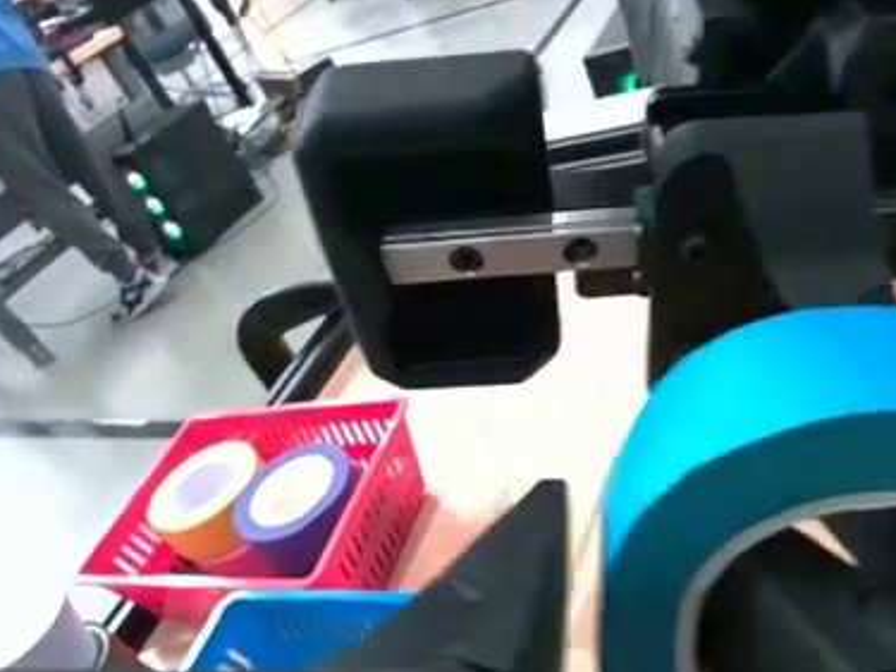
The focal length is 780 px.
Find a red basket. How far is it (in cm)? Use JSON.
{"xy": [194, 591], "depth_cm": 34.3}
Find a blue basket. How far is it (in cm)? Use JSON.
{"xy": [278, 632], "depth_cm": 32.4}
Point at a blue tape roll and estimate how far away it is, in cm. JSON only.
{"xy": [847, 410], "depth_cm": 7.0}
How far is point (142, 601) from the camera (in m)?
0.369
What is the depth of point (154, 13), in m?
3.377
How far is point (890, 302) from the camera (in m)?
0.103
